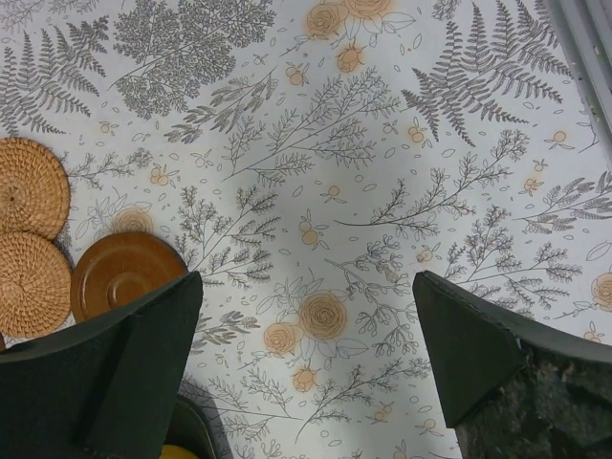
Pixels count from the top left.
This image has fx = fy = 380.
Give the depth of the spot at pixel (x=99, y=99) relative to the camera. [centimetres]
32.9

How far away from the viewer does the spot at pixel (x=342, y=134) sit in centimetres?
30.3

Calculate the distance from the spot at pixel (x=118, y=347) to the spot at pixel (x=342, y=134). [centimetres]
25.3

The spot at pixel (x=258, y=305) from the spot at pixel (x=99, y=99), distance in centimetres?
23.0

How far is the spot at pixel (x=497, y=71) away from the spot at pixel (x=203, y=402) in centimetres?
36.3

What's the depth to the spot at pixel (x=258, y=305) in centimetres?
31.4

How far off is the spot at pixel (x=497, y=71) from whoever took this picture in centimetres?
28.8

